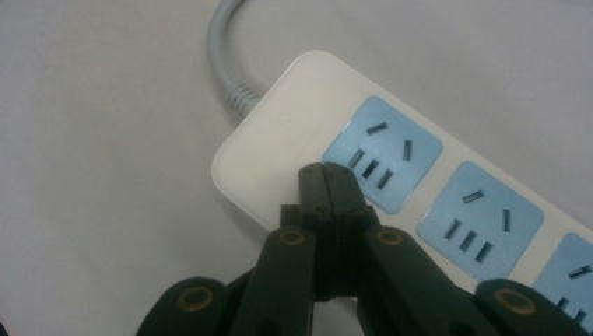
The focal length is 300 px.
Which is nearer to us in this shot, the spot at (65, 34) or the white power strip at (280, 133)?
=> the white power strip at (280, 133)
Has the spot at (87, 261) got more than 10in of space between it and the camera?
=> no
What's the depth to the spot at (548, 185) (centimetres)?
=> 13.8cm
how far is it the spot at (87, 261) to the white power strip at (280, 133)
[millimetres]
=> 106mm
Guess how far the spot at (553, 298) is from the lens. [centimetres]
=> 10.0cm
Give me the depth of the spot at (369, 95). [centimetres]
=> 11.6cm
